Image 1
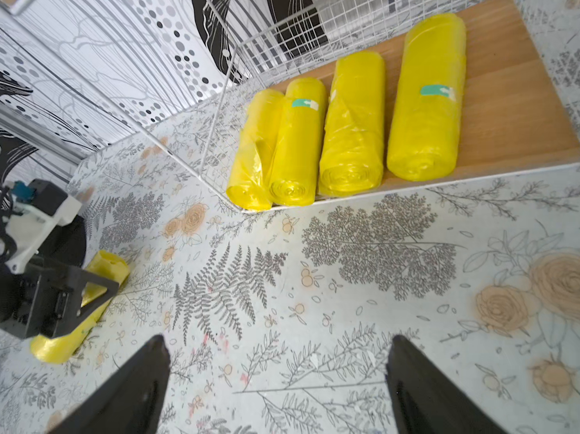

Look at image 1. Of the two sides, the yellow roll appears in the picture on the right.
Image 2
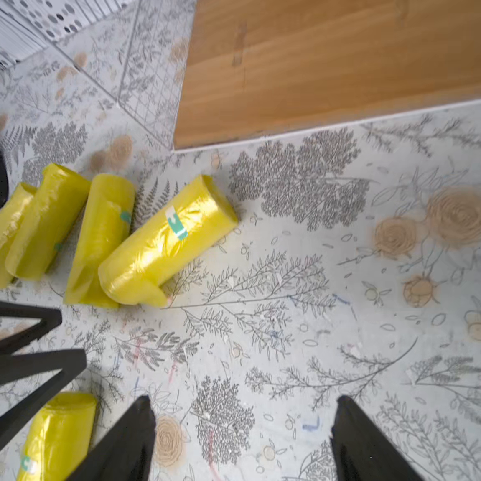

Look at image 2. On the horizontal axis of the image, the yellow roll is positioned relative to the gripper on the left.
